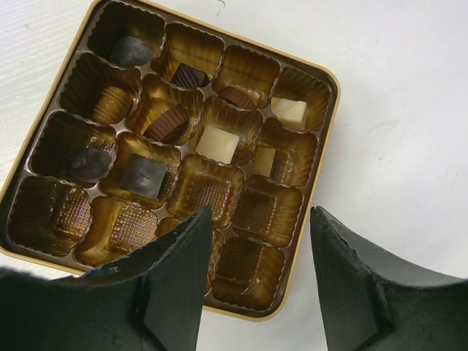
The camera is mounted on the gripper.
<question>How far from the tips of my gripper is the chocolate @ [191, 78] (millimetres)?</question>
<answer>141 millimetres</answer>
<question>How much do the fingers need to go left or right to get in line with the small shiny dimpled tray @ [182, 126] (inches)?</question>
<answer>left: 2.3 inches</answer>
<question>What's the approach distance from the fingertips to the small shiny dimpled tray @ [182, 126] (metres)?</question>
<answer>0.095 metres</answer>
